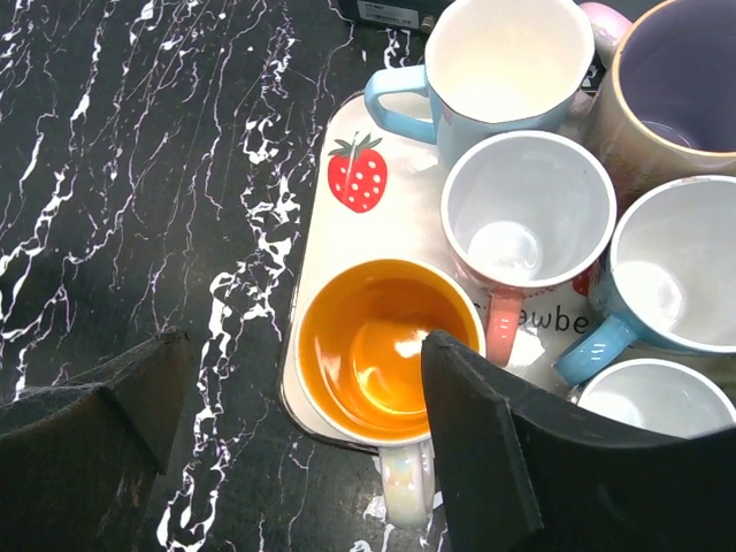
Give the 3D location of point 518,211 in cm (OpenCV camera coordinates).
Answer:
(9.5, -4.1, 32.7)

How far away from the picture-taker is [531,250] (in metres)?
0.337

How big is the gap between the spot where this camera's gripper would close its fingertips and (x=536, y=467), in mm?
89

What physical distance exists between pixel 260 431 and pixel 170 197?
206mm

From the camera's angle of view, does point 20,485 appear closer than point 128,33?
Yes

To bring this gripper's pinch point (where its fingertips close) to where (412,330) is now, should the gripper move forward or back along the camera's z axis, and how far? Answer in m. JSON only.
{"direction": "forward", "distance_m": 0.113}

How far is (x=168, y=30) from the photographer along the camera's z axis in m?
0.446

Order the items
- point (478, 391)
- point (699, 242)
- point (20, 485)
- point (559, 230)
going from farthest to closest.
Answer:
point (559, 230)
point (699, 242)
point (478, 391)
point (20, 485)

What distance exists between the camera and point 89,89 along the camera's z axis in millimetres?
446

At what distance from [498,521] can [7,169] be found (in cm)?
52.7

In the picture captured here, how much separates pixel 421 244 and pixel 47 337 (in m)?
0.317

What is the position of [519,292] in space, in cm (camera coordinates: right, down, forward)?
(7.4, 0.8, 25.3)

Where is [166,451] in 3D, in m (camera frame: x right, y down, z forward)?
(-0.052, 0.045, 0.124)

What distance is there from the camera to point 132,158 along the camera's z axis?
0.421 m

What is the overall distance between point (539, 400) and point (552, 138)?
0.194m

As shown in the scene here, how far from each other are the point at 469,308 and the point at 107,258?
0.319 metres

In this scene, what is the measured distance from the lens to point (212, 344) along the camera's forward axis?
0.372m

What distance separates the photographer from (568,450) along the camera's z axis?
61 millimetres

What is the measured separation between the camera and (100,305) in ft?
1.294

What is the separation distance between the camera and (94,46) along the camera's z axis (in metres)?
0.456

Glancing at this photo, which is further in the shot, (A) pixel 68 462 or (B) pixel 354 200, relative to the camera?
(B) pixel 354 200

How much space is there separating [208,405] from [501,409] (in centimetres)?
31.9

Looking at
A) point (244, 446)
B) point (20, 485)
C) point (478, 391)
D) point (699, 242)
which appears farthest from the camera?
point (244, 446)

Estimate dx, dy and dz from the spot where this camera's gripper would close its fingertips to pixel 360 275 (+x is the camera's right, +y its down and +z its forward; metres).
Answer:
(0.016, -0.019, 0.095)

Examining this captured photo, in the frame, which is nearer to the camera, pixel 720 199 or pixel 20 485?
pixel 20 485

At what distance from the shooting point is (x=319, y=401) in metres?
0.227

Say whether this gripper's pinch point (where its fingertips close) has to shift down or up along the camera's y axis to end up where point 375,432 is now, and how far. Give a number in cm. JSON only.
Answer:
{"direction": "down", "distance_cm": 5.1}
